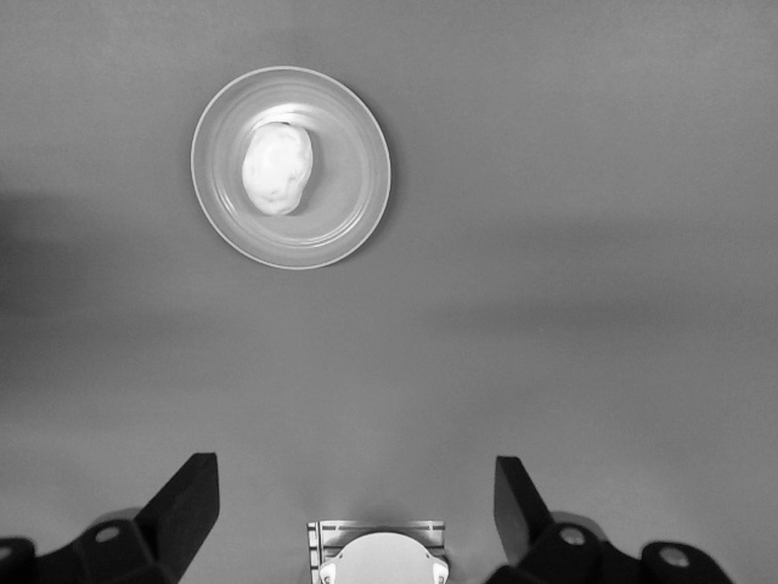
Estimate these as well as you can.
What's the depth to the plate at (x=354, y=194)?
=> 49.7 cm
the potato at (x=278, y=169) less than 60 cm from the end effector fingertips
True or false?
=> true
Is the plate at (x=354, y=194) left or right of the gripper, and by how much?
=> left by 2.6 cm
